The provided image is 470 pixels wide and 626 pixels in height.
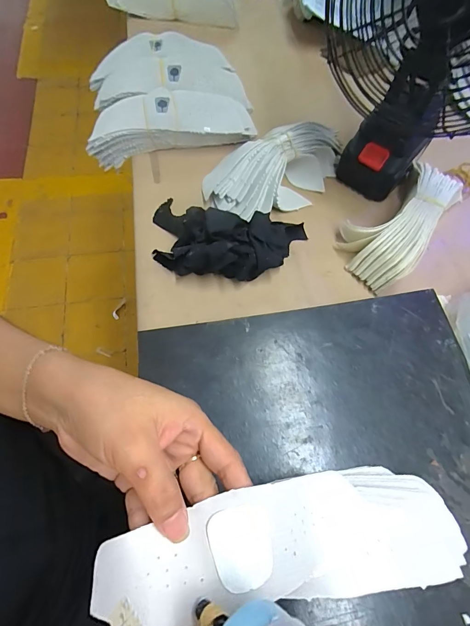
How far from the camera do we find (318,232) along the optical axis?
16.17 inches

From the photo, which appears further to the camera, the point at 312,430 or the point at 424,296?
the point at 424,296

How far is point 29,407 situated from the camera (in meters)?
0.22

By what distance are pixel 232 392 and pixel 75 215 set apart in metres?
1.24

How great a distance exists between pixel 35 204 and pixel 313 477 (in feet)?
4.81

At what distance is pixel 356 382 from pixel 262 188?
0.24 metres

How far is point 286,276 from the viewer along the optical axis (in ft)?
1.23

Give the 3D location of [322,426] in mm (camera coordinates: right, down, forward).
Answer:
(75, 98, 290)

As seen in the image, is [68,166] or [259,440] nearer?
[259,440]

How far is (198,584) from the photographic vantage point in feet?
0.58

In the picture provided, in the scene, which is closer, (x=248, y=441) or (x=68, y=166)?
(x=248, y=441)

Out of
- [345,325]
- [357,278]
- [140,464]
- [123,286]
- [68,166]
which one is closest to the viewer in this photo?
[140,464]

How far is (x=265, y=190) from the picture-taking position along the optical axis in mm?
393

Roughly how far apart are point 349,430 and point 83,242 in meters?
1.23

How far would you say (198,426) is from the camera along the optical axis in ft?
0.67

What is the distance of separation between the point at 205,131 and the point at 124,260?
901mm

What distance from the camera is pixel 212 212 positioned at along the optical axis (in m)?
0.36

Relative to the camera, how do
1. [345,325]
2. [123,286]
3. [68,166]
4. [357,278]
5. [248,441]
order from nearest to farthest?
[248,441] < [345,325] < [357,278] < [123,286] < [68,166]

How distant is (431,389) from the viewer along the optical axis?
1.014 feet

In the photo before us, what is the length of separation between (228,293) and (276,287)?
0.171ft

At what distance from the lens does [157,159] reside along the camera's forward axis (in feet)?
1.43

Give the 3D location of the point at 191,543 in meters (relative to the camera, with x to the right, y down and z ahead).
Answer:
(-0.024, 0.128, 0.186)

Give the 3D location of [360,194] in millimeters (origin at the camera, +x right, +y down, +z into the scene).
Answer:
(166, -157, 444)
